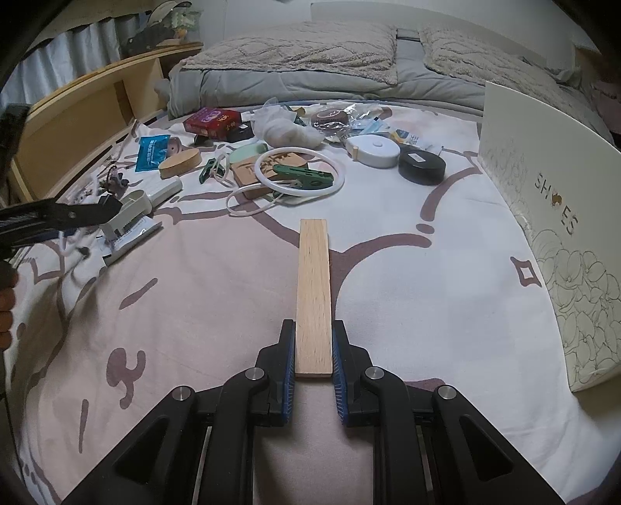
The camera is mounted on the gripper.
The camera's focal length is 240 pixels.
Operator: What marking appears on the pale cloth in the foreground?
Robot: The cloth bears brown curved lines, spots and simple shapes.
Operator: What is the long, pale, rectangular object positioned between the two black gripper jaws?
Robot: A wooden slat
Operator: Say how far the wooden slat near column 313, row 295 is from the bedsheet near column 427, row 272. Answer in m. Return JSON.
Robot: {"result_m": 0.069}
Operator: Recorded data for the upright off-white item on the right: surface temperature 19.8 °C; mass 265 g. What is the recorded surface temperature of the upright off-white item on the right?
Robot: 19.8 °C
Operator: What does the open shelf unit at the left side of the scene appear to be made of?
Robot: The shelf unit appears to be made of light-coloured wood.
